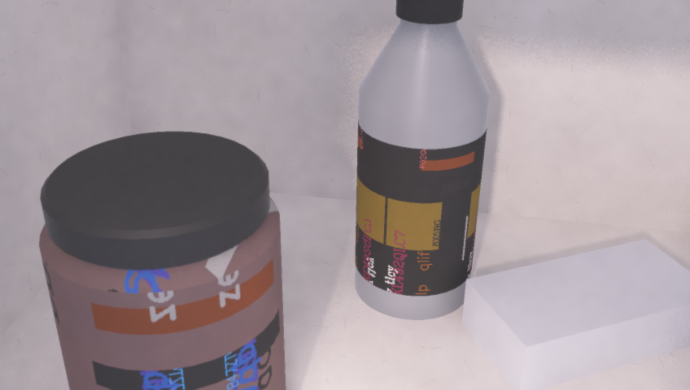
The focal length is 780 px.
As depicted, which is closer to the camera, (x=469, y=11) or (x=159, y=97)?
(x=469, y=11)

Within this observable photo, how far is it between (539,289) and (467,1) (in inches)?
6.50

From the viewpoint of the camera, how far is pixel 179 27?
1.539 feet

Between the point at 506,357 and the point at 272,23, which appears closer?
the point at 506,357

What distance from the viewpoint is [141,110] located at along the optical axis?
0.501 metres

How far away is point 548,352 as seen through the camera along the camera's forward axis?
0.345m

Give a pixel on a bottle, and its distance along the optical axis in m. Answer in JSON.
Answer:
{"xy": [419, 165], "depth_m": 0.355}

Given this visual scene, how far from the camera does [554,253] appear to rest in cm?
45.4

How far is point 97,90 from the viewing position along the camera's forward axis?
45.8cm

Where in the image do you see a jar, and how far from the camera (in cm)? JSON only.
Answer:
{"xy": [165, 265], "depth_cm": 24.7}

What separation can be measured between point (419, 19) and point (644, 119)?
0.179 meters

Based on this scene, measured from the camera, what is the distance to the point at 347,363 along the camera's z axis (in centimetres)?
36.9

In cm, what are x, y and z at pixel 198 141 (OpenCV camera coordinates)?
(-5.6, -2.0, 29.9)

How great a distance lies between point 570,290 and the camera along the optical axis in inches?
14.74

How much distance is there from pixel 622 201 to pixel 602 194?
1.3 centimetres

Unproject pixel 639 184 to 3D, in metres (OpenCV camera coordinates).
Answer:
(0.176, -0.006, 0.467)

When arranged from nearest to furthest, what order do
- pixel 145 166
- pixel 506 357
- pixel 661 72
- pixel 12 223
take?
pixel 145 166 → pixel 506 357 → pixel 12 223 → pixel 661 72

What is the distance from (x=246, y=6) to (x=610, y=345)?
0.891 feet

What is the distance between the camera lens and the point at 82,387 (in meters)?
0.279
